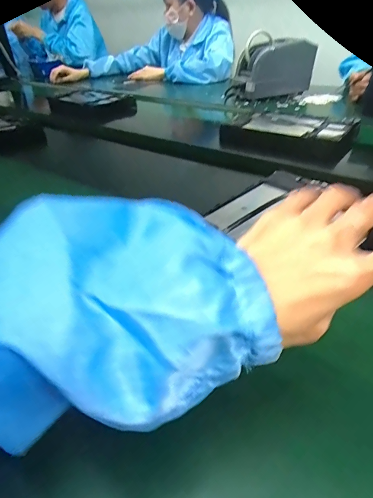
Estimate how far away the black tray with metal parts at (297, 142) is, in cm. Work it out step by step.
Opposite edges: (219, 132), (353, 143)
Physical size ≈ 28.3 cm
Size in the image = √((353 - 219)² + (143 - 132)²) = 134 px
Focal length ≈ 330 px
Distance from the camera = focal length × physical size / size in the image = 330 × 28.3 / 134 = 69.7 cm
